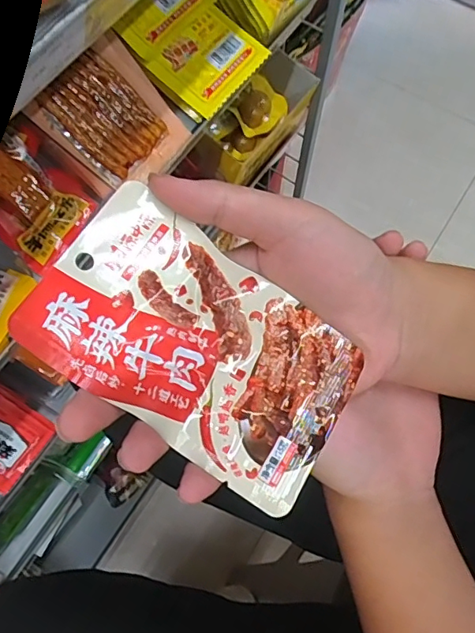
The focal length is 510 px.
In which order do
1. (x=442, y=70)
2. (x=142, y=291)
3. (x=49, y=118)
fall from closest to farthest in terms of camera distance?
(x=142, y=291), (x=49, y=118), (x=442, y=70)

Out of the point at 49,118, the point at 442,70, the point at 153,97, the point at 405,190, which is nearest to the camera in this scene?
the point at 49,118

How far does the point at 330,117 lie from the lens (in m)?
1.22

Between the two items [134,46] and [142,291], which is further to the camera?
[134,46]

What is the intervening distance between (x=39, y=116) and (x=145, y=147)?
3.03 inches

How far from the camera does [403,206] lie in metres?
1.19

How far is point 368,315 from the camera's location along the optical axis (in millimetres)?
240

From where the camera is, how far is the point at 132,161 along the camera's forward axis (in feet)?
1.25

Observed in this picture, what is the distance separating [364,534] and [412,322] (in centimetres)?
11.1

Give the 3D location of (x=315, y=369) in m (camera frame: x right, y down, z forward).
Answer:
(0.037, 0.025, 0.240)

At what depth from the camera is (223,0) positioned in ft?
1.40

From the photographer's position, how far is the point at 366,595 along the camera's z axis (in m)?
0.26

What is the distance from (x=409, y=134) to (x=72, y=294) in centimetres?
120.9

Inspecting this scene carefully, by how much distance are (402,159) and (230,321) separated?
1123 millimetres

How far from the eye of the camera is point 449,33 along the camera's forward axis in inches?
53.91

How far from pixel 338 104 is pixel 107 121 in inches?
39.85

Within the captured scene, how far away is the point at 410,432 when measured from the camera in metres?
0.28

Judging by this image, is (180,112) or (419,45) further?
(419,45)

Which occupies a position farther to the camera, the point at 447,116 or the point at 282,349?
the point at 447,116

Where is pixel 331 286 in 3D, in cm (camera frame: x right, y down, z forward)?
(4.3, -1.4, 23.3)

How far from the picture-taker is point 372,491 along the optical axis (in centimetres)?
25.5

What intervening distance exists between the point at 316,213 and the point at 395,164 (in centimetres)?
108.4

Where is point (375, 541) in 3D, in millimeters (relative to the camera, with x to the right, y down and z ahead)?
(69, 113, 256)
